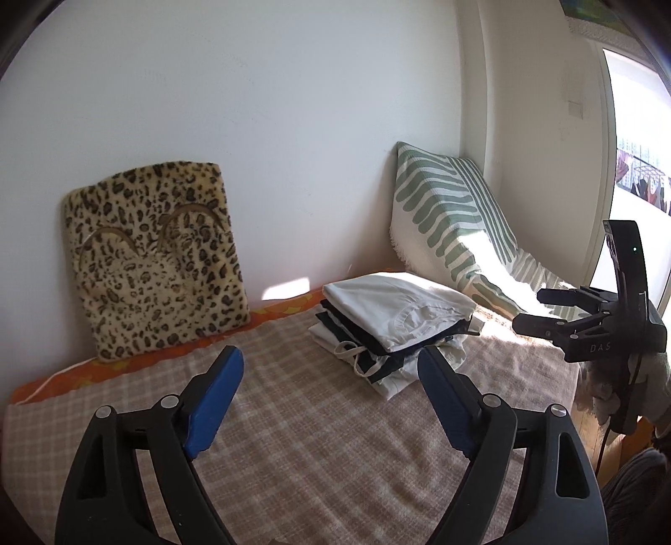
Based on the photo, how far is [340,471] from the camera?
0.248 meters

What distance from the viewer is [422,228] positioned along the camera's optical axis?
0.761m

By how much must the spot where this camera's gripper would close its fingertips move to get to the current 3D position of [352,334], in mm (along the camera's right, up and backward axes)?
(37, -57, -283)

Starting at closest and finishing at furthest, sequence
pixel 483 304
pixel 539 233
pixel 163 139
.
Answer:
pixel 163 139
pixel 483 304
pixel 539 233

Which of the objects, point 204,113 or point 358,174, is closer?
point 204,113

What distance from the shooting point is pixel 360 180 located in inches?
28.78

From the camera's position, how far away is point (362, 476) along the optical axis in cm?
24.0

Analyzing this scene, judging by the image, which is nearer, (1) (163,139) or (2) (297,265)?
(1) (163,139)

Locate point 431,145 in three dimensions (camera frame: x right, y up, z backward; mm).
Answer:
(395, 520, -859)

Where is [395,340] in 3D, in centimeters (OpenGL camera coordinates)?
(9.3, -8.9, -35.2)

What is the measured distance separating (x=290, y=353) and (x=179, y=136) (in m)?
0.489

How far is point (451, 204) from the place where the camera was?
0.738m

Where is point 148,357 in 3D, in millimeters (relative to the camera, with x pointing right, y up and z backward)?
(-359, -157, -398)

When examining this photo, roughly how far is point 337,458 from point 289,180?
588 millimetres

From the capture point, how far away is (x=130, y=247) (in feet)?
1.248

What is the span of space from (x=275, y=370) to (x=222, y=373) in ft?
1.109

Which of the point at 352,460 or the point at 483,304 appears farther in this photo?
the point at 483,304

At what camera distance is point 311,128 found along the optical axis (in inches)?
22.73

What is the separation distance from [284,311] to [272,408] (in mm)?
273

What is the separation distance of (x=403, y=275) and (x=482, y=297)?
279 mm

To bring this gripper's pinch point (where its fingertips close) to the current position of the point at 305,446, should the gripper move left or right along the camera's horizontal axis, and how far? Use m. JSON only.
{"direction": "left", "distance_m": 0.032}

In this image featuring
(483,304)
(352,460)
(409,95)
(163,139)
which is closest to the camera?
(352,460)

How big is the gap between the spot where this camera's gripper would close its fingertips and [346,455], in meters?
0.237

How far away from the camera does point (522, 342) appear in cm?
44.9

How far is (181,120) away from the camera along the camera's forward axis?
390 mm

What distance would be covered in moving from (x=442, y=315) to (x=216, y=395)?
41.9 centimetres

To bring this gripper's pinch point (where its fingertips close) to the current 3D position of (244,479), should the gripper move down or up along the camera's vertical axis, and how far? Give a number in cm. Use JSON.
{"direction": "down", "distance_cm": 20.6}
